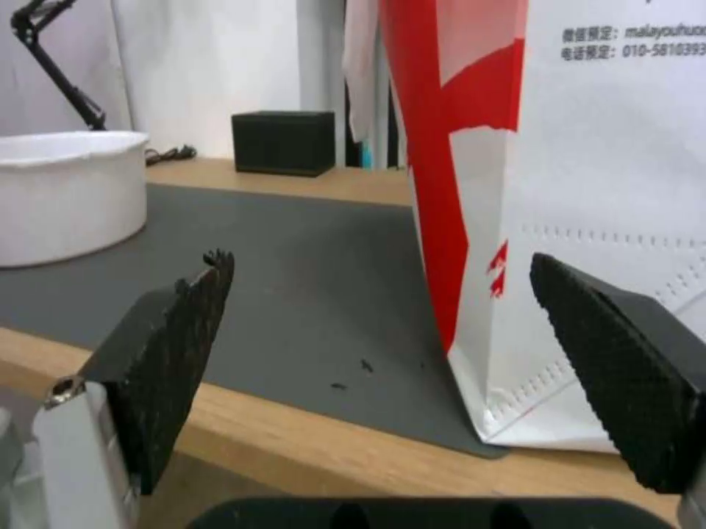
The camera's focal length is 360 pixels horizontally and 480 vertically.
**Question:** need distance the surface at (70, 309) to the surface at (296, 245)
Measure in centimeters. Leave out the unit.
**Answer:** 24.3

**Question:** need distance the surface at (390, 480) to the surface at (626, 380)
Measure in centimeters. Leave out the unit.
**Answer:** 15.2

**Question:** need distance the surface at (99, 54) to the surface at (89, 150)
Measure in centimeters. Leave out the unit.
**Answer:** 55.5

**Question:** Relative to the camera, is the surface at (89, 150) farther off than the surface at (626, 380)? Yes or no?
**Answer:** yes

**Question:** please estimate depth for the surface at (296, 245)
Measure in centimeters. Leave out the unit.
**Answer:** 46.7

